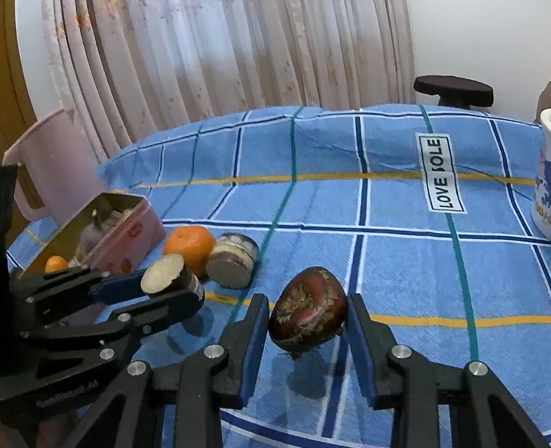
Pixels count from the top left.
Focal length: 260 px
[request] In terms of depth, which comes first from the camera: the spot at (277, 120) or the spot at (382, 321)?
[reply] the spot at (382, 321)
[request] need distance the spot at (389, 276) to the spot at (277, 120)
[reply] 22.9 cm
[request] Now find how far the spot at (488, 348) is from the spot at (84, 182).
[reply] 60.8 cm
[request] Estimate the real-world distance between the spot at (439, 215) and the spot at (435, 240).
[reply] 3.2 cm
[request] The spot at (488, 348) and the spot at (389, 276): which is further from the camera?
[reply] the spot at (389, 276)
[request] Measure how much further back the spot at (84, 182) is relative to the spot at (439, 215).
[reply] 22.2 cm
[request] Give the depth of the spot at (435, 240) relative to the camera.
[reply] 17.3 cm
